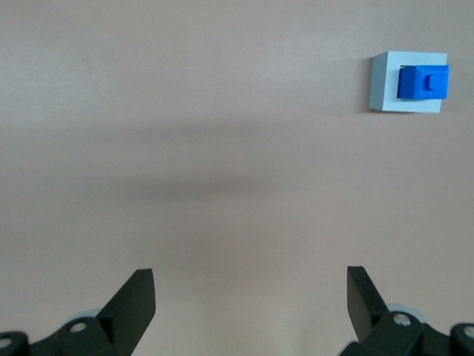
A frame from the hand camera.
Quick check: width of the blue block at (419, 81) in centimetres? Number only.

4.6

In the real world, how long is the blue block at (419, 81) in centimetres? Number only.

6.8

